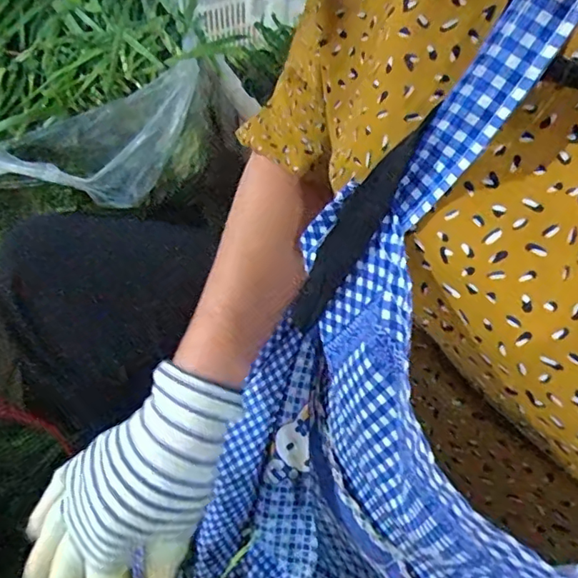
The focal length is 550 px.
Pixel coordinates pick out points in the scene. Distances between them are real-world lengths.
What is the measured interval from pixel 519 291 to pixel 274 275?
0.202m

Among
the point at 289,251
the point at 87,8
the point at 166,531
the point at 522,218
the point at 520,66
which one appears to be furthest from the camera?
the point at 87,8

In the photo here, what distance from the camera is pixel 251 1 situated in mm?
962

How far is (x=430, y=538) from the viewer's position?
0.306 metres

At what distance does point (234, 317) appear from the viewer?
0.356 m

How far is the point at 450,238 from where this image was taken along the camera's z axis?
19.8 cm

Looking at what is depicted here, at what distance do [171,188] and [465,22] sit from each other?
495 millimetres

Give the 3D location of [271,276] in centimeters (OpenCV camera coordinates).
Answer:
(-1.2, -0.9, 36.7)

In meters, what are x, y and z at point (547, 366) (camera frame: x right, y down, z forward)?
(0.082, 0.024, 0.183)

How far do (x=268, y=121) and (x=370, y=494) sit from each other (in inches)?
9.81

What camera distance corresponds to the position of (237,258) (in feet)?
1.206

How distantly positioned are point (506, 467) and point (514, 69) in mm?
166

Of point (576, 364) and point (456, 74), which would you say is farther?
point (456, 74)

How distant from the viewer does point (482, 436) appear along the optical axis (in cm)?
24.8

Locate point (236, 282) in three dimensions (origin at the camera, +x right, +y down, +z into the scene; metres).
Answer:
(-0.035, -0.005, 0.361)

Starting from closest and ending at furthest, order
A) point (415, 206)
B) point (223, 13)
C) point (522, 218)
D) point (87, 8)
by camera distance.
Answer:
point (522, 218) → point (415, 206) → point (87, 8) → point (223, 13)

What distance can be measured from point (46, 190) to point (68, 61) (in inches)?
5.24

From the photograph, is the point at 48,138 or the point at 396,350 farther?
the point at 48,138

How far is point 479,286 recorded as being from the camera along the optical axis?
0.633 ft

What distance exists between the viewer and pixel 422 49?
198mm

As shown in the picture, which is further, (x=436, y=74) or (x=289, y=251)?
(x=289, y=251)

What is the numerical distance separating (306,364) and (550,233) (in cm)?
26.7

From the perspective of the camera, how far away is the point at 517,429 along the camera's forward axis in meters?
0.226
